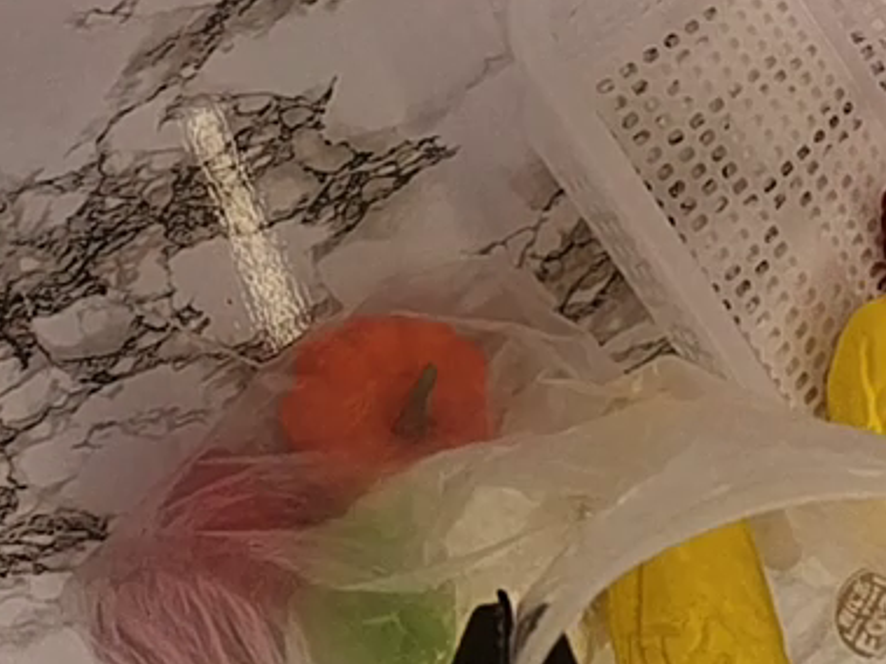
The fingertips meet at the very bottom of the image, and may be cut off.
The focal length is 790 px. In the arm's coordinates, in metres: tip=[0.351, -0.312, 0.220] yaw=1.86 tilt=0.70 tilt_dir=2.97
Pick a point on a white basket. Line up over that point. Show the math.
White basket: at (770, 33)
Where the gripper would land: (322, 466)
Offset right in the image ~ 0.225 m
Offset up in the image ~ 0.209 m
Image right, in the arm's axes = (cos(yaw), sin(yaw)) = (cos(1.86), sin(1.86)) = (-0.285, 0.958)
Image up, in the arm's axes = (-sin(yaw), cos(yaw)) = (-0.958, -0.285)
Move = offset right * image right + offset up * image up = 0.225 * (-0.285, 0.958) + 0.209 * (-0.958, -0.285) = (-0.264, 0.156) m
New position = tip + move = (0.351, -0.312) + (-0.264, 0.156) = (0.087, -0.156) m
Length of the move = sqrt((-0.264)**2 + 0.156**2) = 0.307 m
Lined up already (within 0.02 m)? 0.307 >= 0.02, so no
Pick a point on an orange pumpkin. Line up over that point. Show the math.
Orange pumpkin: at (370, 410)
Where the gripper would land: (322, 466)
Offset right in the image ~ 0.010 m
Offset up in the image ~ 0.023 m
Image right, in the arm's axes = (cos(yaw), sin(yaw)) = (cos(1.86), sin(1.86)) = (-0.285, 0.958)
Image up, in the arm's axes = (-sin(yaw), cos(yaw)) = (-0.958, -0.285)
Move = offset right * image right + offset up * image up = 0.010 * (-0.285, 0.958) + 0.023 * (-0.958, -0.285) = (-0.025, 0.003) m
New position = tip + move = (0.351, -0.312) + (-0.025, 0.003) = (0.326, -0.309) m
Length of the move = sqrt((-0.025)**2 + 0.003**2) = 0.025 m
Lined up already (within 0.02 m)? 0.025 >= 0.02, so no
